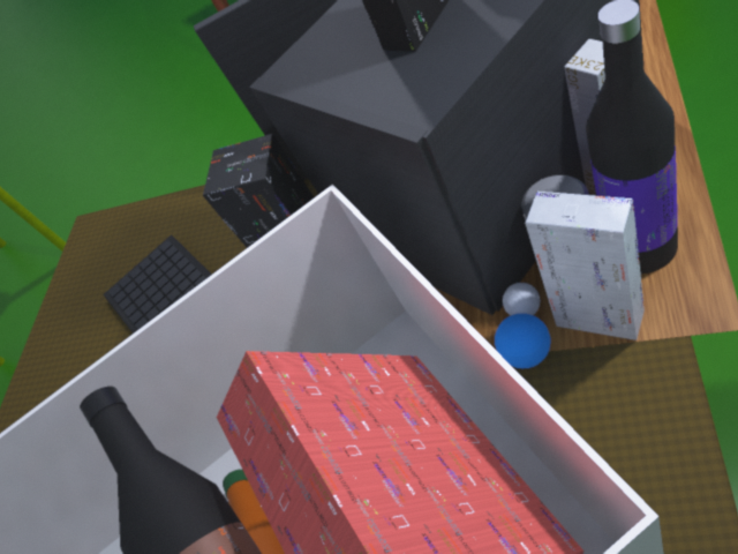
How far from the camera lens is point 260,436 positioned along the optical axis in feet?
1.483

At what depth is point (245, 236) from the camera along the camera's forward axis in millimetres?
766

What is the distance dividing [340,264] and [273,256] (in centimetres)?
8.0

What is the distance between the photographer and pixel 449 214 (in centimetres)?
62.2

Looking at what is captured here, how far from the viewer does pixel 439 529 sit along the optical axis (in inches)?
15.79

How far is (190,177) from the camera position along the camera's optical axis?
2211 mm

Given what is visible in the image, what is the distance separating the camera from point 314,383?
478 mm

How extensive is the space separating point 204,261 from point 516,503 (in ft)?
2.146

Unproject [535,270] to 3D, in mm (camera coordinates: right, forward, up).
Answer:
(191, 768, 7)

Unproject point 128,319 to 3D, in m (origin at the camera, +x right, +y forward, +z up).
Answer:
(-0.331, 0.957, -0.058)

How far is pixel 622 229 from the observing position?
0.542 meters

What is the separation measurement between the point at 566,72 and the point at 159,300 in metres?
0.610

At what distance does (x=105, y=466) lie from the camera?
0.697m

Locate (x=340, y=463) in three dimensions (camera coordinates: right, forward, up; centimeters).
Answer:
(-1.7, 41.5, -11.4)

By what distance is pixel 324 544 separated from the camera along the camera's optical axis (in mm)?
389

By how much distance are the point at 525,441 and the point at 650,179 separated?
0.272 m

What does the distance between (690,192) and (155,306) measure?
0.702 metres

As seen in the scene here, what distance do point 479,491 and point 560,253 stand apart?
24.3 cm
